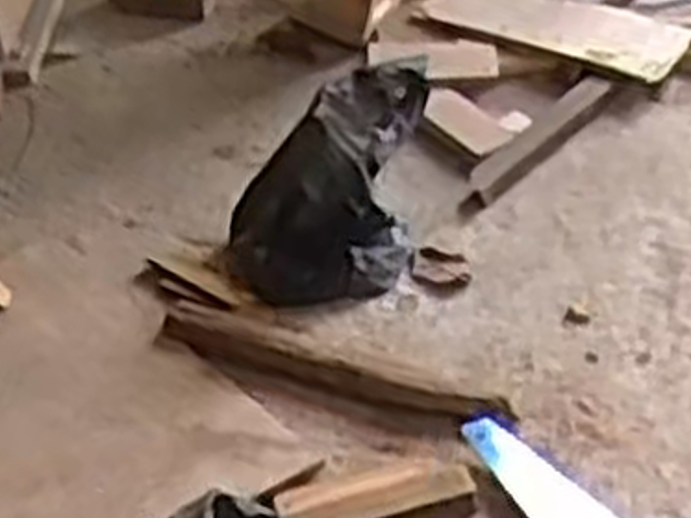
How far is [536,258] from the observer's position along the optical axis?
1234mm

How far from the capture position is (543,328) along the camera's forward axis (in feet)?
3.821

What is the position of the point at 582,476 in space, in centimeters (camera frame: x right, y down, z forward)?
(17.2, 15.8, 103.8)

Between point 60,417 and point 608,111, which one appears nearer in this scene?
point 60,417

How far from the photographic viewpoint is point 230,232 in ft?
4.082

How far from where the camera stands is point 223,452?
1054 millimetres

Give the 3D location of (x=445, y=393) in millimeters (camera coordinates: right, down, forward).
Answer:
(76, 102, 1097)

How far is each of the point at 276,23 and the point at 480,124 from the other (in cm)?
28.9

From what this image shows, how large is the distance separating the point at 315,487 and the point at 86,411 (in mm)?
200

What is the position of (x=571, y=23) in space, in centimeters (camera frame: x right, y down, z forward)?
(23.4, -24.4, 149.2)

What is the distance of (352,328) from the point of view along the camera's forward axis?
3.852 feet

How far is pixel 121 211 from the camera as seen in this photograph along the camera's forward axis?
1344mm

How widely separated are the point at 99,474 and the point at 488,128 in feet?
1.764

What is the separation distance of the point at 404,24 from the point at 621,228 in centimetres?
39.0

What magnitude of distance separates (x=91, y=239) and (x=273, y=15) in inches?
14.96

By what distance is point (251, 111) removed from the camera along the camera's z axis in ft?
4.833

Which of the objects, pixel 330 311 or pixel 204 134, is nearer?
pixel 330 311

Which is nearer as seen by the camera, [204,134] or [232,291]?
[232,291]

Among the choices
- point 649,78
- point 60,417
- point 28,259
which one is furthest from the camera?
point 649,78

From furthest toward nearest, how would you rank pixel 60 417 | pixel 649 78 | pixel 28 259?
pixel 649 78 → pixel 28 259 → pixel 60 417

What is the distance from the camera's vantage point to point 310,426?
1.084 m

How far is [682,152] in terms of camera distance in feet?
4.385

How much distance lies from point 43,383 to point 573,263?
44.9 centimetres
